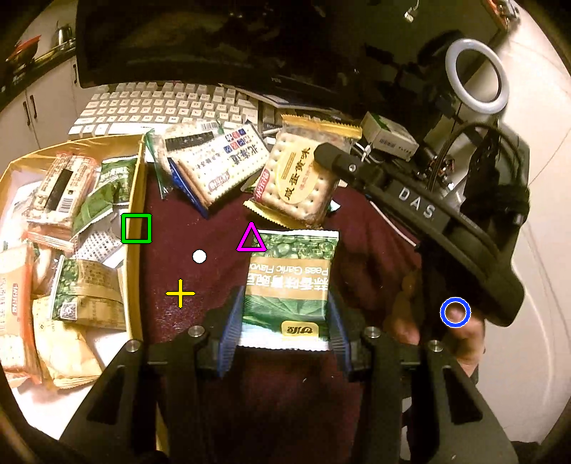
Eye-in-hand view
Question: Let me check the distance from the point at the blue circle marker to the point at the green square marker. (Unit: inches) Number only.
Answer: 8.7

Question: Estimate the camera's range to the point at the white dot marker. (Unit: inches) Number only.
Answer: 7.0

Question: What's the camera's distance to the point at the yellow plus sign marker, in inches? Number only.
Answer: 6.2

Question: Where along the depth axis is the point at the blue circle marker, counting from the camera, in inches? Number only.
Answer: 3.2

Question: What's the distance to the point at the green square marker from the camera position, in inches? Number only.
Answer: 5.8

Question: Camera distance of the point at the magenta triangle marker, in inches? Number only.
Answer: 8.1

